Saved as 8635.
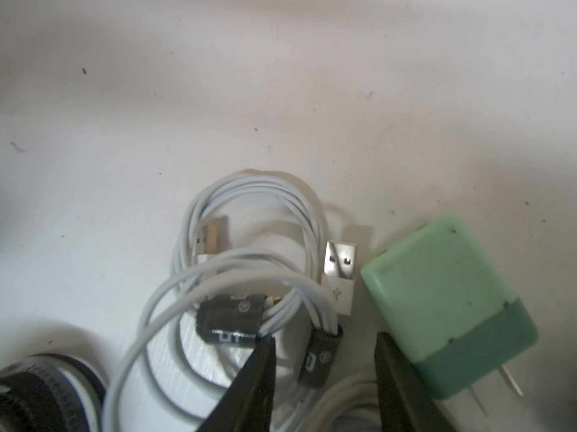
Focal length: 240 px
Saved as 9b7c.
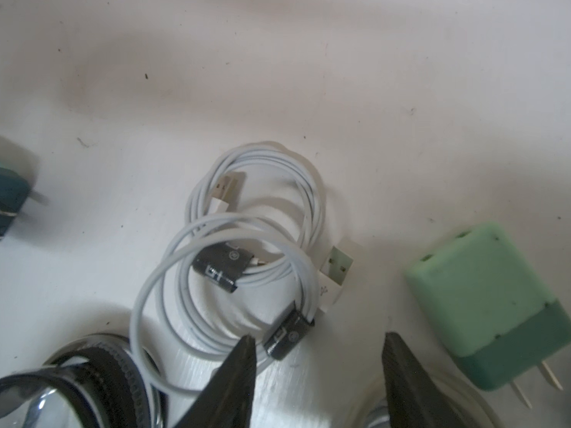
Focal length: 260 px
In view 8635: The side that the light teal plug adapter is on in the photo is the right.
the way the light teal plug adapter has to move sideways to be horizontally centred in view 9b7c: left.
